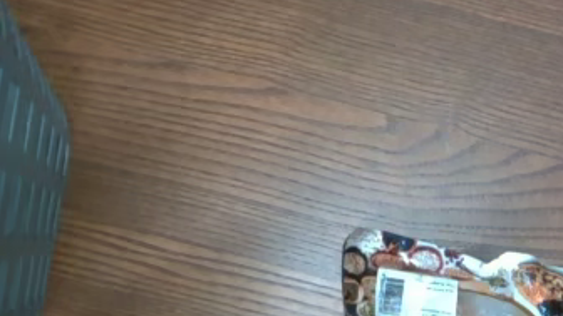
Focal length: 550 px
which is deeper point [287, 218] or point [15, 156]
Point [287, 218]
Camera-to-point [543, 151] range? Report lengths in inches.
Around 15.9 inches
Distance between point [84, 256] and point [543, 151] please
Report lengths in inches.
Around 13.0 inches
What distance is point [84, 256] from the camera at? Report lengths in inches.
Around 14.1 inches
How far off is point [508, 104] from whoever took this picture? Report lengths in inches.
Around 16.0 inches
